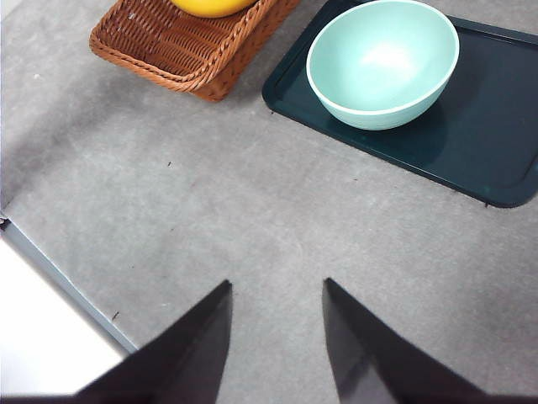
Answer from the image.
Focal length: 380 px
1. If this photo were flipped left-to-right, on which side would the teal bowl at pixel [382, 62] appear, left or right?
left
2. Suppose the planner mirrors the frame horizontally. Which side, left or right, holds the tray at pixel [473, 143]?
left
3. Does the teal bowl at pixel [382, 62] appear somewhere other than left of the photo's centre?
yes
